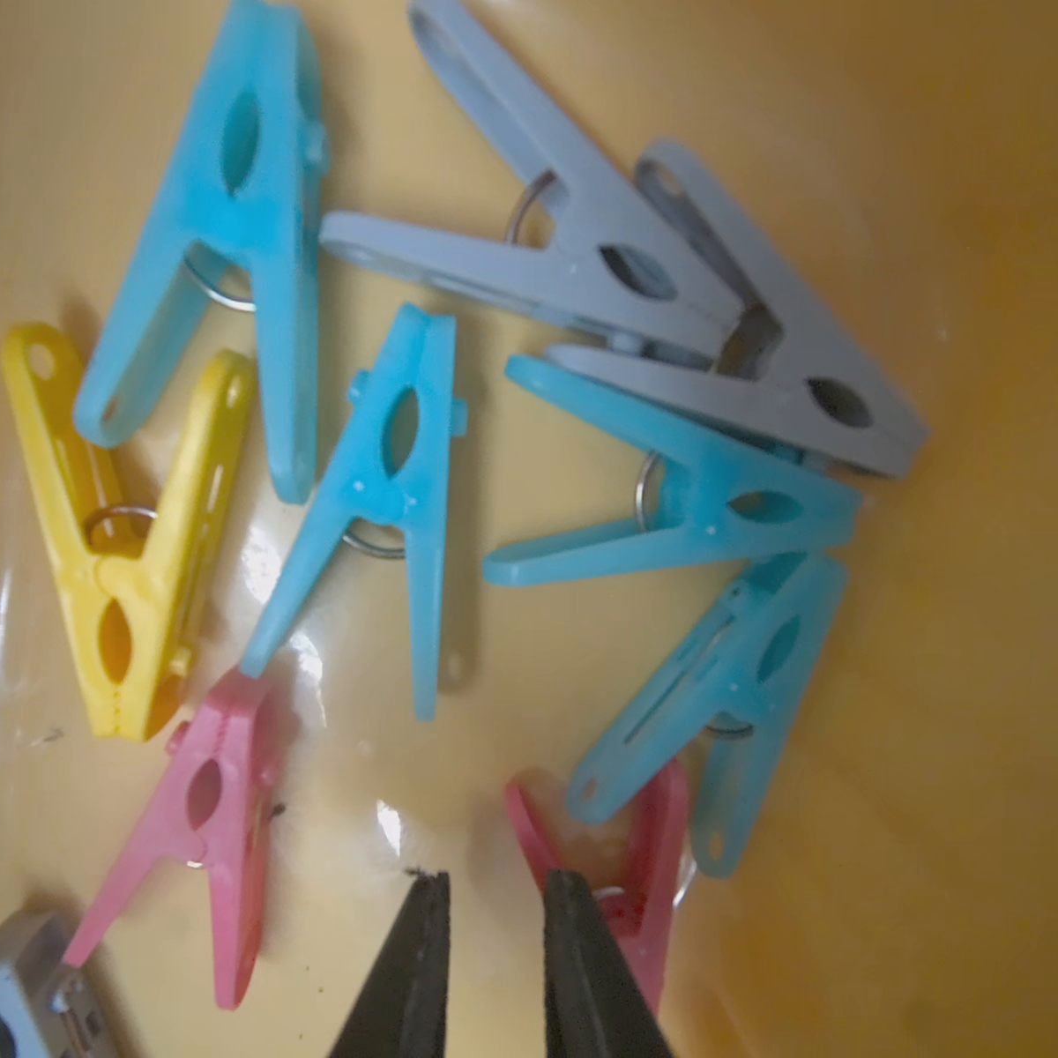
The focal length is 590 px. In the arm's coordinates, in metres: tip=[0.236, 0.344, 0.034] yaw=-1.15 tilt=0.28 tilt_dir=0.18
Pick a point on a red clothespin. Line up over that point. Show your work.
Red clothespin: at (660, 844)
Spot straight below the gripper: (495, 842)
Gap right in the image ≈ 0.029 m
Gap up in the image ≈ 0.003 m
Image right, in the arm's axes = (cos(yaw), sin(yaw)) = (cos(-1.15), sin(-1.15)) = (0.408, -0.913)
Image up, in the arm's axes = (-sin(yaw), cos(yaw)) = (0.913, 0.408)
Move = gap right · image right + gap up · image up = 0.029 · (0.408, -0.913) + 0.003 · (0.913, 0.408) = (0.015, -0.025) m
Goal = tip + move = (0.236, 0.344) + (0.015, -0.025) = (0.251, 0.319) m
Length of the move = √(0.015² + (-0.025)²) = 0.029 m
Already lined up (within 0.02 m)? 0.029 ≥ 0.02, so no
